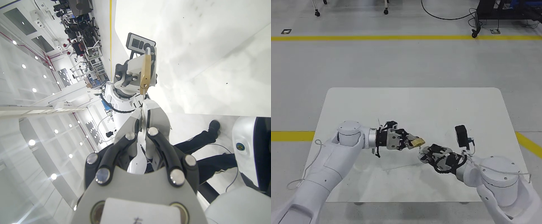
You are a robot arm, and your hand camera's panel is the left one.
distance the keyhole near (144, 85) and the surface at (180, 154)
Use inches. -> 3.9 inches
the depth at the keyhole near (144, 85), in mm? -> 146 millimeters
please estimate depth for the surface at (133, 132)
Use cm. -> 8.9 centimeters
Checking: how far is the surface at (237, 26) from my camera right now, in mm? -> 161 millimeters
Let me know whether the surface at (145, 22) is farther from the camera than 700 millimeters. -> no
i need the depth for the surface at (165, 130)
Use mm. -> 100 millimeters
